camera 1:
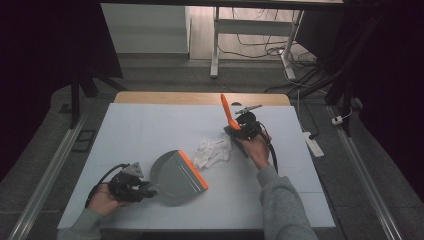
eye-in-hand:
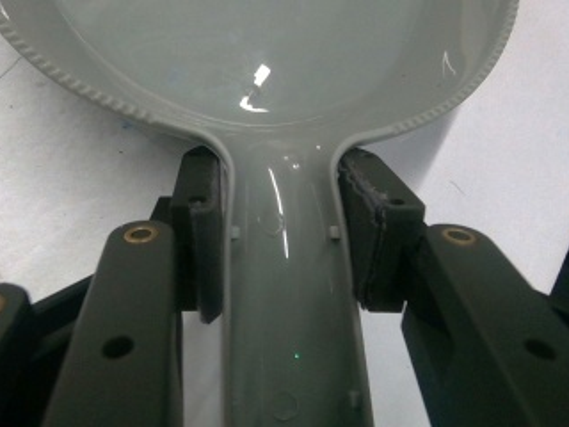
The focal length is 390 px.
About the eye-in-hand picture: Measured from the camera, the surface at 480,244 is 7.5 cm away.
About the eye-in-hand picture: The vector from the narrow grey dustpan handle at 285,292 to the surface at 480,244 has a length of 4.0 cm.
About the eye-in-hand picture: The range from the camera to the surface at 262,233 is 9.1 cm.
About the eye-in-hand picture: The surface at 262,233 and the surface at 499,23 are 10.5 cm apart.
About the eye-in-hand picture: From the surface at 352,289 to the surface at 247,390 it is 3.1 cm.
